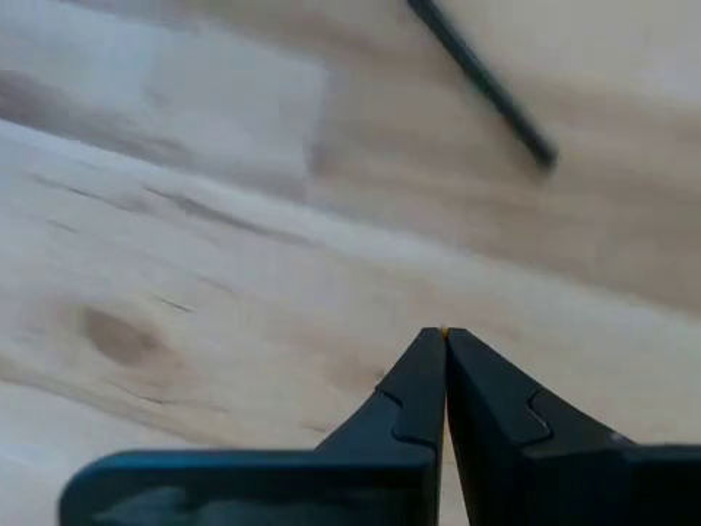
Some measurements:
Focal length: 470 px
**Question:** What's the camera's distance to pixel (x=62, y=256), in inches?
**Answer:** Approx. 7.3 inches.

**Question:** If I'm looking through this camera, how far away is pixel (x=695, y=78), in inches?
**Answer:** Approx. 4.5 inches.

**Question:** What depth would a depth sensor at the camera report for pixel (x=579, y=218), in inches?
**Answer:** Approx. 5.0 inches.

**Question:** Along the viewing direction, how far away is pixel (x=292, y=317), in inches?
**Answer:** Approx. 6.3 inches.

